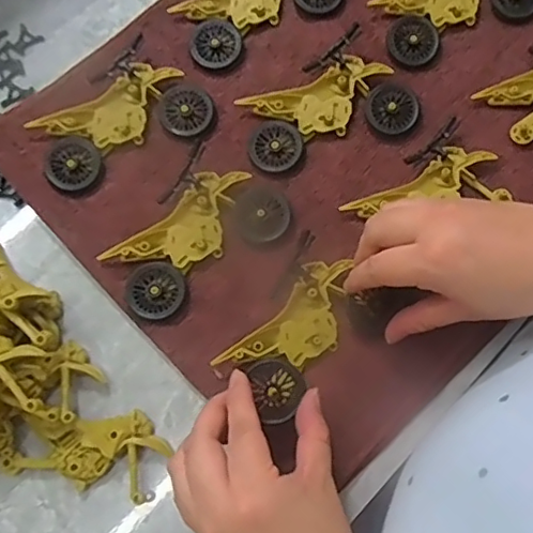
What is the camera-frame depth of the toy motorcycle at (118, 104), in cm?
40.9
